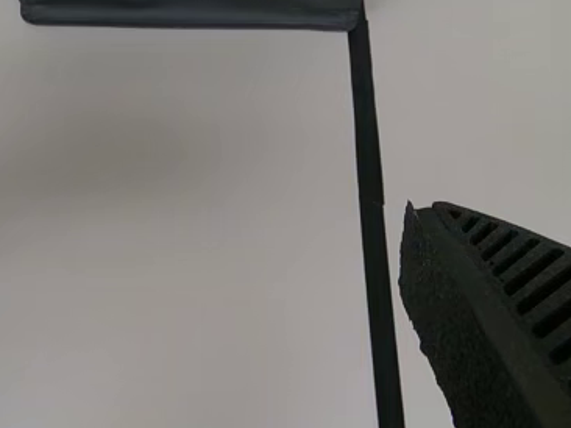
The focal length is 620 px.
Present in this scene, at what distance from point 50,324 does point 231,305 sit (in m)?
0.13

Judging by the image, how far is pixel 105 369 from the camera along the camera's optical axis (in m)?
0.42

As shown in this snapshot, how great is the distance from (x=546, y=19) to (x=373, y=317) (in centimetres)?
32.5

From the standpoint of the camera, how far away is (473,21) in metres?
0.56

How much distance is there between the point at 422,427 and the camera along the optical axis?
0.42 metres

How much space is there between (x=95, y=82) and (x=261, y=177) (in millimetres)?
164

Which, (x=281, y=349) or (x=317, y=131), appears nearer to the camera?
(x=281, y=349)

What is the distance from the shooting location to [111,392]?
411 millimetres

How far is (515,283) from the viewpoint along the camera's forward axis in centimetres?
9.4

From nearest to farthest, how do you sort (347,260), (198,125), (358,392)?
(358,392) → (347,260) → (198,125)

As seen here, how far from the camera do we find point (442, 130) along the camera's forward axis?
509mm

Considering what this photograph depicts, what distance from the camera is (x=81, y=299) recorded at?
432 millimetres

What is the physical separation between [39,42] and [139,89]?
0.337ft

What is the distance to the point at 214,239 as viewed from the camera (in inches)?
18.02

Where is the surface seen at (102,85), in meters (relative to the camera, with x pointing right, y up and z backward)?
(-0.154, 0.108, -0.500)

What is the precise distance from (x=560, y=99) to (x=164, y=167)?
0.34m

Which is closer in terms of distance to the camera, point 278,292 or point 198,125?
point 278,292

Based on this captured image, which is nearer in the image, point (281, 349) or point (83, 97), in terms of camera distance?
point (281, 349)

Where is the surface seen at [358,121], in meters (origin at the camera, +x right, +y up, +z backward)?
(0.059, 0.076, -0.506)

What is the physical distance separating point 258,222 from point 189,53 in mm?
165

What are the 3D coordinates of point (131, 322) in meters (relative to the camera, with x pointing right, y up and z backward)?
(-0.109, -0.076, -0.429)

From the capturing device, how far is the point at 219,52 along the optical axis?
0.52 m

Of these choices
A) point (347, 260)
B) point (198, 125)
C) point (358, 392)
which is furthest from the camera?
point (198, 125)
